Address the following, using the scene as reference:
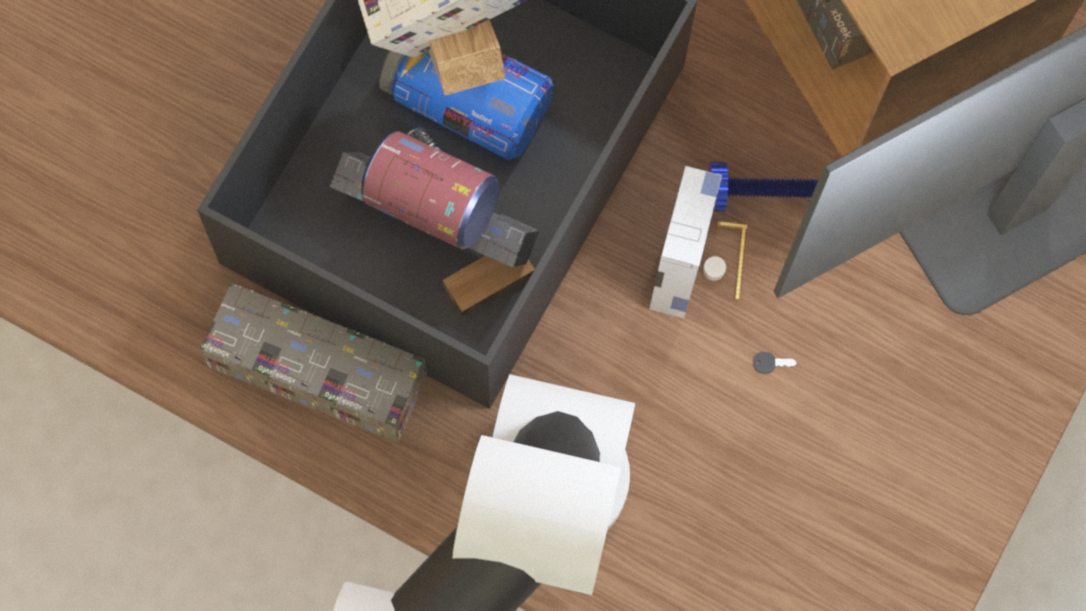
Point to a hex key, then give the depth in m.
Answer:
(741, 253), 2.255 m

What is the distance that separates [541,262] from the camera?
207.7 cm

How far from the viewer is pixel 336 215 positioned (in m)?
2.261

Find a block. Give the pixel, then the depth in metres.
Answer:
(484, 283), 2.226 metres

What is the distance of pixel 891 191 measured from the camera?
193.9 cm

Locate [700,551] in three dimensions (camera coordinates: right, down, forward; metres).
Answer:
(0.148, 0.231, 2.181)

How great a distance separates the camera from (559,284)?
224.2 centimetres

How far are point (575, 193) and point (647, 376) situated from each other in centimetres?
19.5

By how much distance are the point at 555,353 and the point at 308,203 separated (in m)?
0.284

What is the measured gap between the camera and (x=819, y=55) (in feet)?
7.581

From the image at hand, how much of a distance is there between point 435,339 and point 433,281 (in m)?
0.188

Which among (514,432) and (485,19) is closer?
(514,432)

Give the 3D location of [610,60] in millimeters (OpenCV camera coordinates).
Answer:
(67, -244, 2308)

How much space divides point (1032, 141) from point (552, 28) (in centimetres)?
51.3

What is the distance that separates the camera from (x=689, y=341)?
7.333 ft

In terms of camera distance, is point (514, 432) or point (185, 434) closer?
point (514, 432)

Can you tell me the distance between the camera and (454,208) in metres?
2.103

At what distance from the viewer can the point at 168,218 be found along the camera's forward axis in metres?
2.260

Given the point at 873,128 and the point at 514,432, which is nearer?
the point at 514,432
